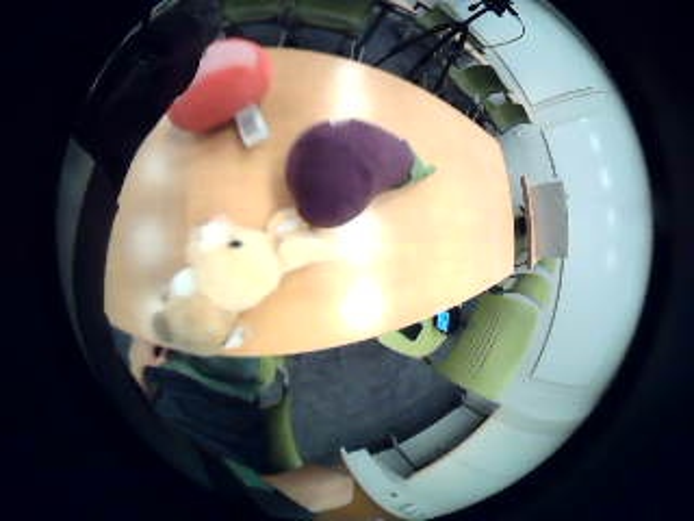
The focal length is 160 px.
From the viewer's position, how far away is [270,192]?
0.149 m
